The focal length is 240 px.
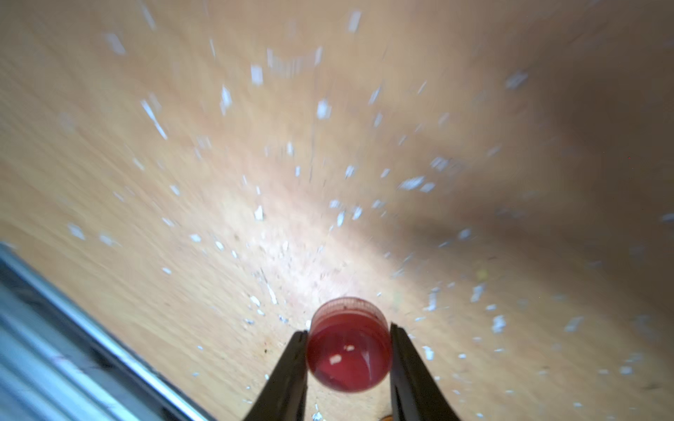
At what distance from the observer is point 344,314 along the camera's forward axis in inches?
3.22

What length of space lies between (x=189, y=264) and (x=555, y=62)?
0.891ft

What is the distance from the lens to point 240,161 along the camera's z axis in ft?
0.54

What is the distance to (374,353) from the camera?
0.256 feet

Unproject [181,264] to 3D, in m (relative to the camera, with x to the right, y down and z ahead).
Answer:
(-0.122, 0.040, 0.180)

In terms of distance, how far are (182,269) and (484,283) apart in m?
0.22

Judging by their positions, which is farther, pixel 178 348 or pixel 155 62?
pixel 178 348

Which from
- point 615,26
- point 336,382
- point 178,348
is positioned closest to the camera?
point 336,382

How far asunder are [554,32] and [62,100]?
1.096ft

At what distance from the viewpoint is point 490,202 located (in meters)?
0.15

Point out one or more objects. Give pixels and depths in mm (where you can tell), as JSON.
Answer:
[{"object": "metal rail", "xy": [54, 328]}, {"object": "red lid", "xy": [348, 351], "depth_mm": 78}]

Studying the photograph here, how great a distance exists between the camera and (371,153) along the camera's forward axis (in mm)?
155

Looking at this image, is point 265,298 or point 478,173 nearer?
point 478,173

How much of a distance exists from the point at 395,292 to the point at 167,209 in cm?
17.6

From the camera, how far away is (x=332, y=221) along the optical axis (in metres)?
0.16

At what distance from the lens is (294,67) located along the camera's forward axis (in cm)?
15.4

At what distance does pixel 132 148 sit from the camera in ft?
0.57

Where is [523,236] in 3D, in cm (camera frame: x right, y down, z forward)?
(11.6, 1.7, 15.0)
